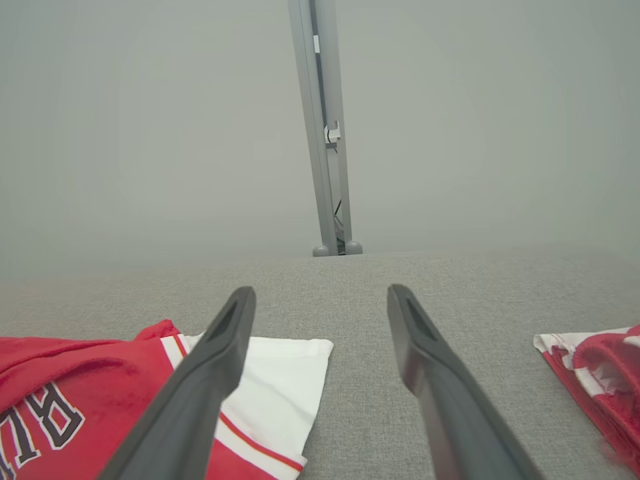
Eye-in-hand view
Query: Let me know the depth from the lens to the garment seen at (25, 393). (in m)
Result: Looking through the camera, the garment seen at (25, 393) is about 0.206 m away.
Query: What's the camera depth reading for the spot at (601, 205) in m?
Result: The scene depth at the spot at (601, 205) is 0.671 m.
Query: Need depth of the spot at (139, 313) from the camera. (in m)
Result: The spot at (139, 313) lies at roughly 0.379 m from the camera.
